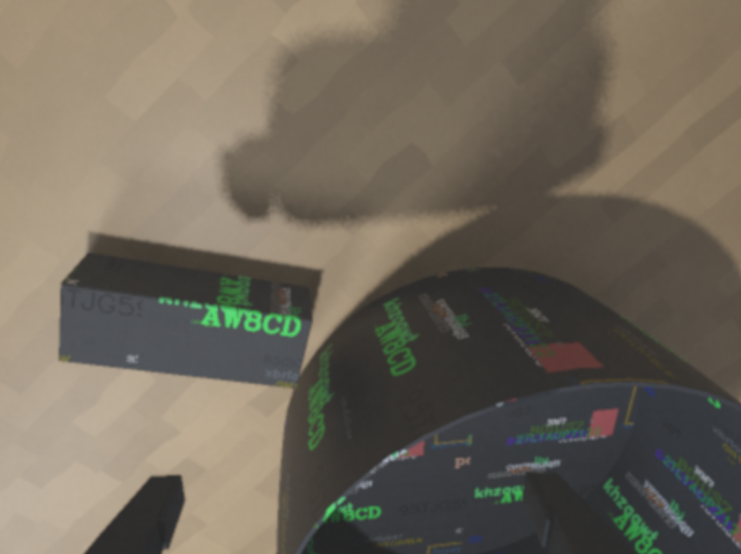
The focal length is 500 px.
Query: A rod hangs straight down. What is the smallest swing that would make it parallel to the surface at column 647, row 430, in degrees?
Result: 4°
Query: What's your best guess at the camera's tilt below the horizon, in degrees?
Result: 62°
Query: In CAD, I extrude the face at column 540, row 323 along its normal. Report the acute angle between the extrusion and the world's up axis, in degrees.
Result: 88°
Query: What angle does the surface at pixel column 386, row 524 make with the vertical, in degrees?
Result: 90°
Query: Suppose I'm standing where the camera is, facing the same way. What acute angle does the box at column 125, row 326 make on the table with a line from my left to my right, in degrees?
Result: 15°
